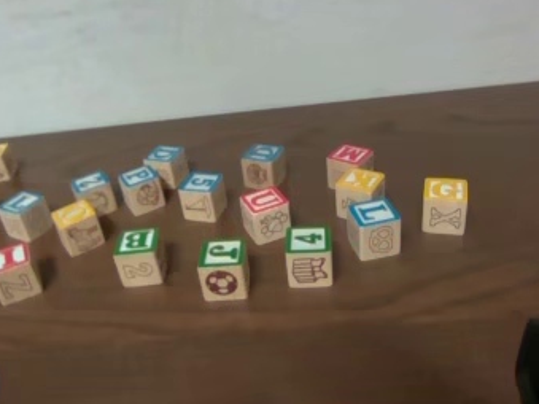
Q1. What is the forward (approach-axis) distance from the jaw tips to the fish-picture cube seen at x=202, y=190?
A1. 309 mm

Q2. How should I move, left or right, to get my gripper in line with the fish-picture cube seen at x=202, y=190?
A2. left

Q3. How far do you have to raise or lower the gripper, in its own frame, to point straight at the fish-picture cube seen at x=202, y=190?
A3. down: 106 mm

